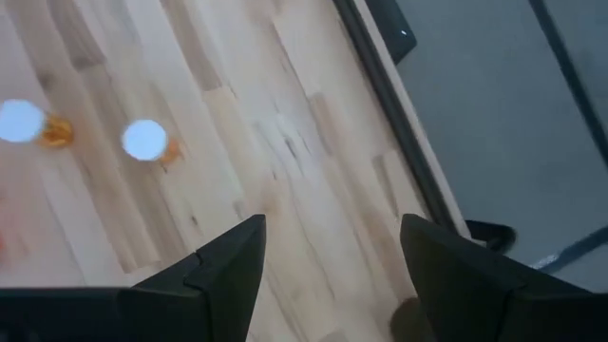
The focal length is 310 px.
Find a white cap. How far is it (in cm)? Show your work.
Pixel: (22, 115)
Endpoints: (22, 100), (22, 142)
Size in the image = 142 - 100 = 42 px
True size ≈ 4.4 cm
Distance = focal length · true size / size in the image = 310 · 4.4 / 42 = 32.5 cm
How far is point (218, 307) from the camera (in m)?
0.064
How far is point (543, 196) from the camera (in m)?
1.435
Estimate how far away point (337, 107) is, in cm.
43.5
